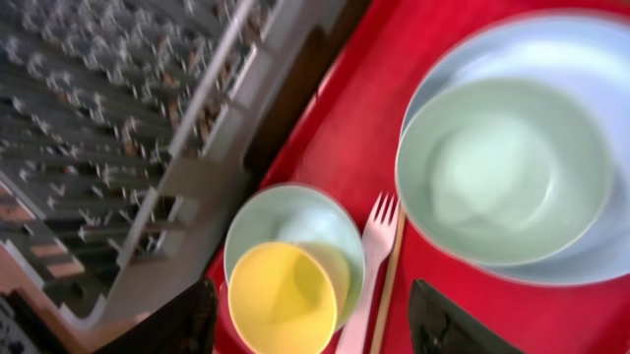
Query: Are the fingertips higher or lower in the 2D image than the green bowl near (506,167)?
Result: lower
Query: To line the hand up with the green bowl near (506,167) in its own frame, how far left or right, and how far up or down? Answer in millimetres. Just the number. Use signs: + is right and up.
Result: (144, -21)
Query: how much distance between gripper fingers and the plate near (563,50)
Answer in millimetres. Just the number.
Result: 252
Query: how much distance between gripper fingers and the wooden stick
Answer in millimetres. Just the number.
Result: 181
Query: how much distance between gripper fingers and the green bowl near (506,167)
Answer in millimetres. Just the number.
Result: 208
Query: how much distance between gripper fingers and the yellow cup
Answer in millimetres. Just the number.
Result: 148
